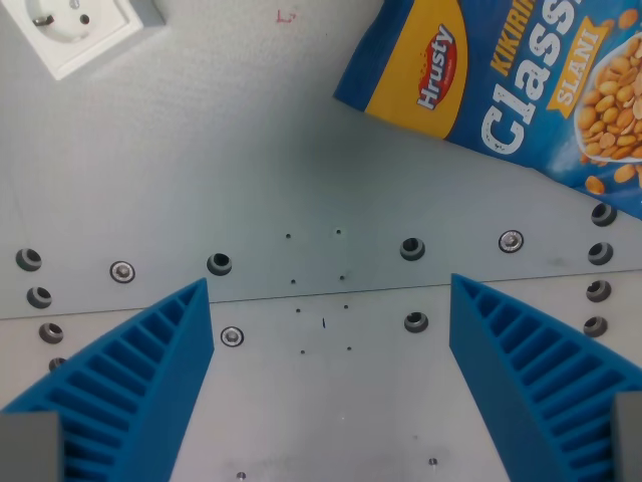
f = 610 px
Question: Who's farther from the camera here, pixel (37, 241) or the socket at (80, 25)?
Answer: pixel (37, 241)

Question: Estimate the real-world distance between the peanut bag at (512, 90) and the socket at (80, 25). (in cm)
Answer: 26.0 centimeters

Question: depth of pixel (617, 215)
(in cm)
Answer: 43.9 centimeters

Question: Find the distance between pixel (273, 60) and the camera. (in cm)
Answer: 39.0 centimeters

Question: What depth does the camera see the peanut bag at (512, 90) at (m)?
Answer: 0.382 meters

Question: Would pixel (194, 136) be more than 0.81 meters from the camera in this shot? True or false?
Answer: false

